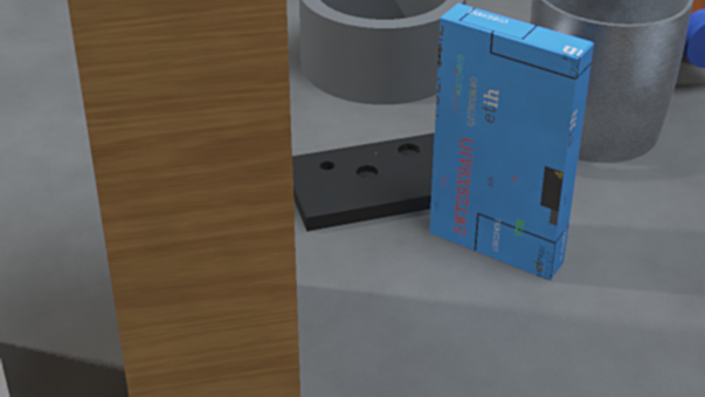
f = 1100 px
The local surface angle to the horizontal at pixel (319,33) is 90 deg.
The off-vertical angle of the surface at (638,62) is 1 deg.
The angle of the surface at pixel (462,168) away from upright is 0 deg.
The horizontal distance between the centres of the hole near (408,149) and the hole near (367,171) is 3 centimeters.
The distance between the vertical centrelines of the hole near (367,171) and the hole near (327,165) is 2 centimeters.
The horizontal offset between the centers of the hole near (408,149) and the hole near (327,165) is 4 centimeters.
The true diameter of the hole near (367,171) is 1 centimeter.
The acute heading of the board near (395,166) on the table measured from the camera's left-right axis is 16 deg.
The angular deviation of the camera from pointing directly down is 53 deg.
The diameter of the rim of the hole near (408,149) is 1 centimeter.
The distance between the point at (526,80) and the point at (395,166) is 12 centimeters.
